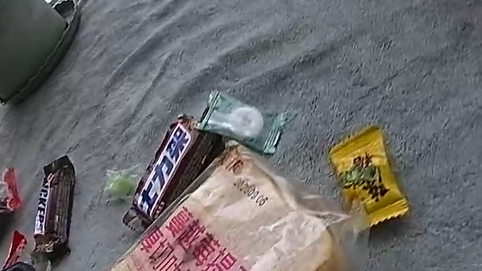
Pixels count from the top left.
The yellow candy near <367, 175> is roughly 2.5 cm across.
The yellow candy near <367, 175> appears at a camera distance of 17.9 cm.
